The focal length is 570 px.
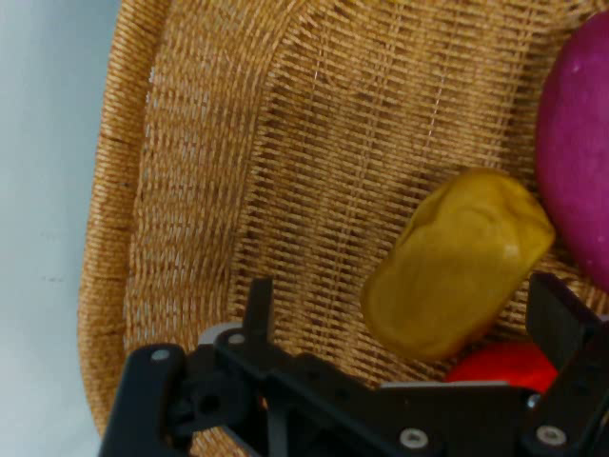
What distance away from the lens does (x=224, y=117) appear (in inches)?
11.82

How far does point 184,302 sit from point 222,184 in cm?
6.9

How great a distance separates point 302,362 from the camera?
0.398 ft

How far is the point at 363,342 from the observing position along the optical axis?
30.2 centimetres

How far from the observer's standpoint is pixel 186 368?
134 millimetres

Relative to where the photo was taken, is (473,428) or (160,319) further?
(160,319)

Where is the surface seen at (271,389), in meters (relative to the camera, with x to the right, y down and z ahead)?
(-0.007, 0.034, 0.120)

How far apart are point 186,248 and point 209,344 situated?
170 mm

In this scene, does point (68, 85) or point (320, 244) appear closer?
point (320, 244)

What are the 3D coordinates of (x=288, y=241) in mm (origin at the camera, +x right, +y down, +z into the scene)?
(-9, 7, 310)

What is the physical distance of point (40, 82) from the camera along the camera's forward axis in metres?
0.478

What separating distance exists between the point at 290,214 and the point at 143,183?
0.252 ft

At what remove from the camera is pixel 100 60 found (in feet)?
1.496

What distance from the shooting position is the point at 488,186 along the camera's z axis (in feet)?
0.773

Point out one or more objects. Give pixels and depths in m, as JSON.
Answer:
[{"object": "tomato", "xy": [504, 367], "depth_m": 0.231}]

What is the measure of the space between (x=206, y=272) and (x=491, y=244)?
0.519 feet

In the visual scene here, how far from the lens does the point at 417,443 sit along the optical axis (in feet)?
0.305

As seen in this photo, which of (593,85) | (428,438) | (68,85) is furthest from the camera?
(68,85)
